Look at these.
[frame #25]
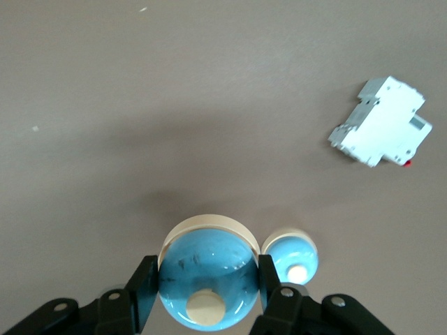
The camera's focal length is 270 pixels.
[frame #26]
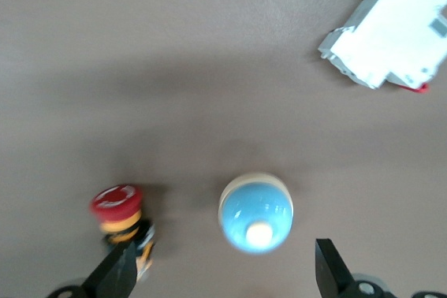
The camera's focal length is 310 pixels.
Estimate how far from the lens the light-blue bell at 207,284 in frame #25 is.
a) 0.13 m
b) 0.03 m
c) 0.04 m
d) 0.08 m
a
